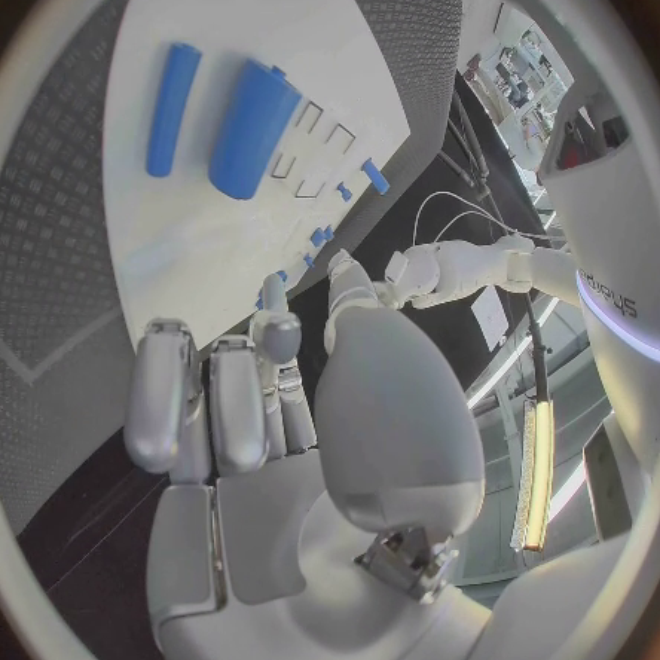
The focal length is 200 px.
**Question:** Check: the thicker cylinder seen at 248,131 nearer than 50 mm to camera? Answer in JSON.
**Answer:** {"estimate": false}

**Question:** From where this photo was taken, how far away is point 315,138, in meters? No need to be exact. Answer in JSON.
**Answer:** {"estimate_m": 0.13}

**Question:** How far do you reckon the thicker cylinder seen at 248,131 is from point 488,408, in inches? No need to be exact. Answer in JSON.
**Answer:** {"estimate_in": 133}

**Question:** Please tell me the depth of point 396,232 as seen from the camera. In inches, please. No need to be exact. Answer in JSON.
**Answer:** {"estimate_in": 31}

